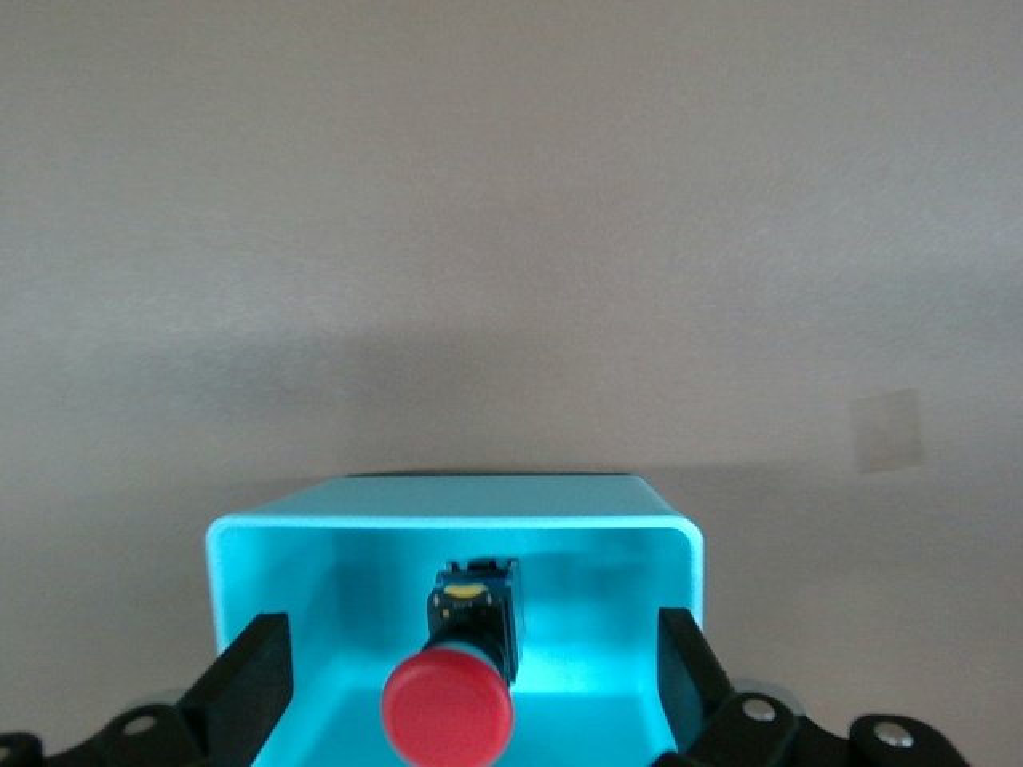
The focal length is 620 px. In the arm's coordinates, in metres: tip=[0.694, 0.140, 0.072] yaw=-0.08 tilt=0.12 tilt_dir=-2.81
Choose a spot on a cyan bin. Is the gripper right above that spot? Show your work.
Cyan bin: pixel (456, 500)
Spot straight below the gripper: (512, 520)
Offset right in the picture ≈ -0.012 m
Offset up in the picture ≈ 0.023 m
Picture right, in the arm's axes = (cos(yaw), sin(yaw)) = (cos(-0.08), sin(-0.08)) = (0.997, -0.080)
Picture up, in the arm's axes = (-sin(yaw), cos(yaw)) = (0.080, 0.997)
Move = offset right * picture right + offset up * picture up = -0.012 * (0.997, -0.080) + 0.023 * (0.080, 0.997) = (-0.010, 0.024) m
New position = tip + move = (0.694, 0.140) + (-0.010, 0.024) = (0.684, 0.164) m
Length of the move = sqrt((-0.010)^2 + 0.024^2) = 0.026 m
Lined up (within 0.02 m)? 0.026 >= 0.02, so no
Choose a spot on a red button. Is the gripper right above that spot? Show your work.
Red button: pixel (449, 707)
Spot straight below the gripper: (512, 520)
Offset right in the picture ≈ -0.009 m
Offset up in the picture ≈ -0.026 m
Picture right, in the arm's axes = (cos(yaw), sin(yaw)) = (cos(-0.08), sin(-0.08)) = (0.997, -0.080)
Picture up, in the arm's axes = (-sin(yaw), cos(yaw)) = (0.080, 0.997)
Move = offset right * picture right + offset up * picture up = -0.009 * (0.997, -0.080) + (-0.026) * (0.080, 0.997) = (-0.011, -0.025) m
New position = tip + move = (0.694, 0.140) + (-0.011, -0.025) = (0.683, 0.115) m
Length of the move = sqrt((-0.011)^2 + (-0.025)^2) = 0.027 m
Lined up (within 0.02 m)? 0.027 >= 0.02, so no
